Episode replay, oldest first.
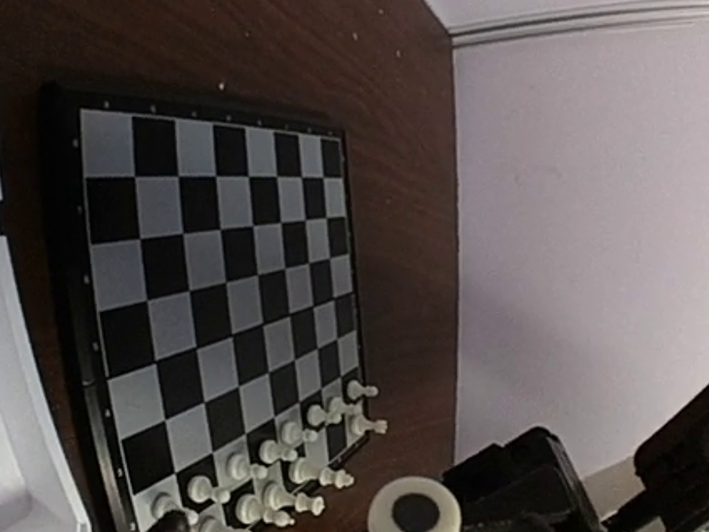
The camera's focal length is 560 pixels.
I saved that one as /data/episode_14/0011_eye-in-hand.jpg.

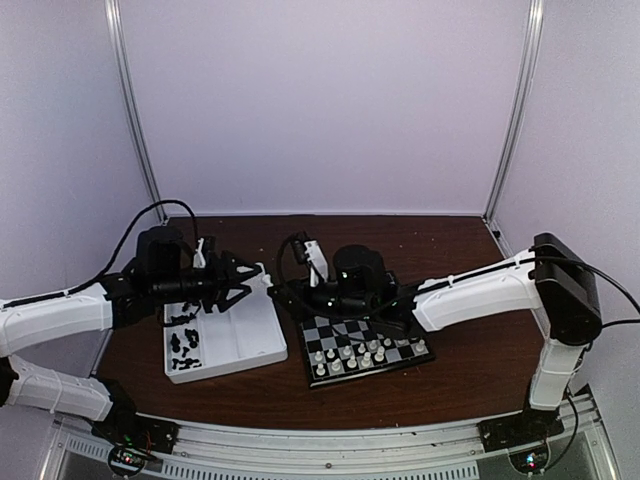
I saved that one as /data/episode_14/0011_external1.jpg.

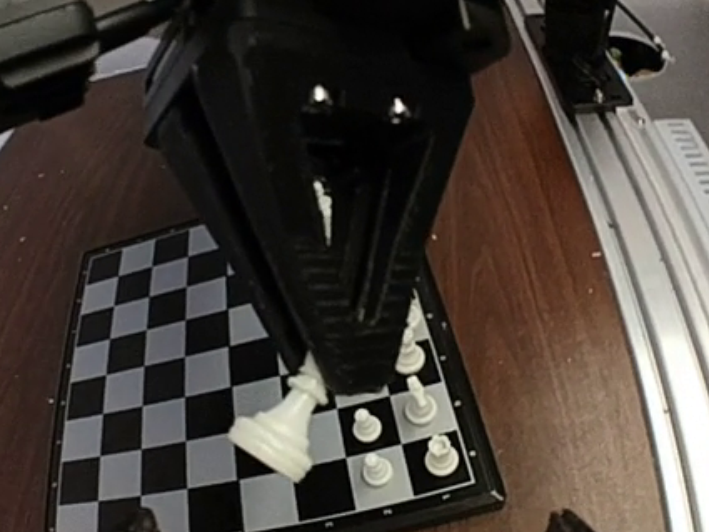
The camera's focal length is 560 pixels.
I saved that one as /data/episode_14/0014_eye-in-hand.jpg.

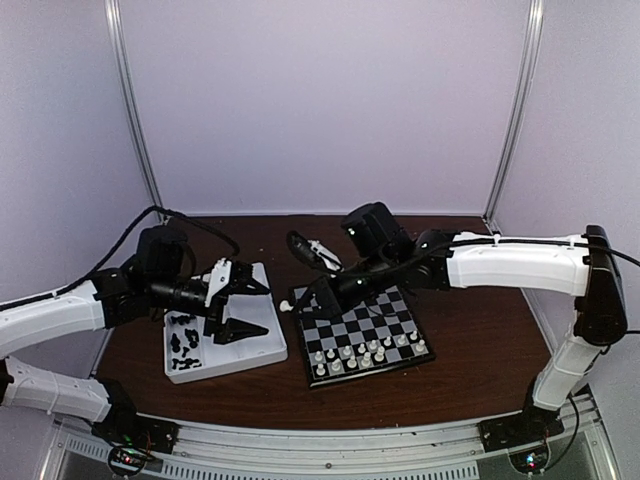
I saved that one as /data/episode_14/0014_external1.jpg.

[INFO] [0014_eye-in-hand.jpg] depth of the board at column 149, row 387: 35.4 cm
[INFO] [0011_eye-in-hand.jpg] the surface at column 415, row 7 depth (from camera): 69.2 cm
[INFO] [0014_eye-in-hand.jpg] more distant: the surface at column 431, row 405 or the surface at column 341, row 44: the surface at column 431, row 405
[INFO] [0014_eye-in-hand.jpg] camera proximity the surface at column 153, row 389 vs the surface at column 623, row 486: the surface at column 623, row 486
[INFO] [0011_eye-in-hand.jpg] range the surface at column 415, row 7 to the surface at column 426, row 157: 20.8 cm
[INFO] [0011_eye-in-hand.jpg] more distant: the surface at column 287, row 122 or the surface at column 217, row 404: the surface at column 287, row 122
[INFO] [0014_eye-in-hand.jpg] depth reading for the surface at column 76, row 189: 55.9 cm
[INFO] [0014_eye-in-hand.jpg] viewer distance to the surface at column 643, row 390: 30.4 cm
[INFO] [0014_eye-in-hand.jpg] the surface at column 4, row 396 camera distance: 39.1 cm
